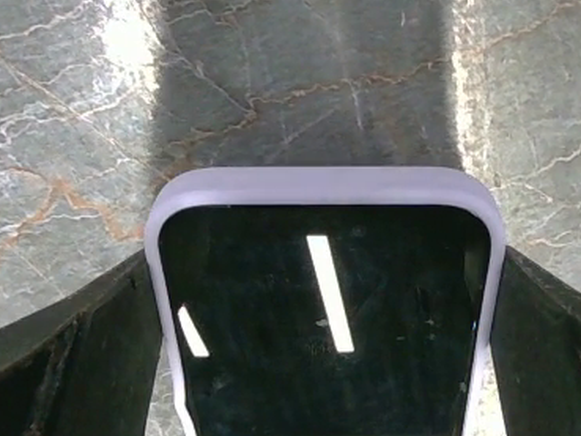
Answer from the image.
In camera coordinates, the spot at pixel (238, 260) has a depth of 13.3 centimeters.
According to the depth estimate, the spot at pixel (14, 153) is 15.5 centimeters from the camera.
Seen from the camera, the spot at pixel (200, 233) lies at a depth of 13.0 centimeters.
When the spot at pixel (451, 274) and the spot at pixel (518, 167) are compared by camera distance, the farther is the spot at pixel (518, 167).
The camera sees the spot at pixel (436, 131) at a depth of 14.9 centimeters.
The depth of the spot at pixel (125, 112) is 14.9 centimeters.
